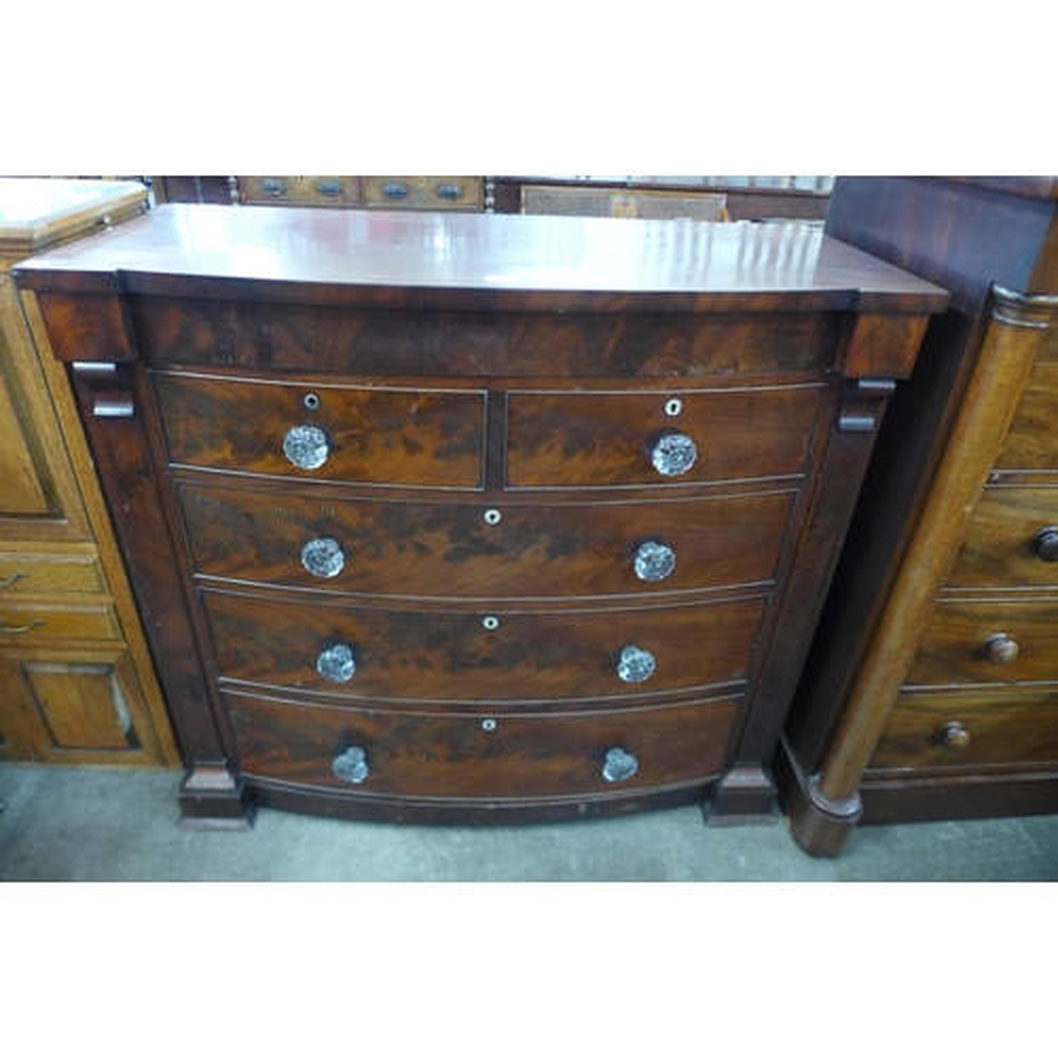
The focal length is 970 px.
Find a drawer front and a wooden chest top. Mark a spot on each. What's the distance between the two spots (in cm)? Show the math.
Drawer front: pixel (485, 544), depth ≈ 142.0 cm
Wooden chest top: pixel (483, 263), depth ≈ 131.5 cm
Offset in the image plane ≈ 38.3 cm
Depth offset = 142.0 - 131.5 = 10.5 cm
Straight-line distance = √(offset in the image plane² + depth offset²) = √(38.3² + 10.5²) = 39.7 cm
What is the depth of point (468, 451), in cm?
133.6
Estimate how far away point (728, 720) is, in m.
1.692
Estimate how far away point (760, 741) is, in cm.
172.7
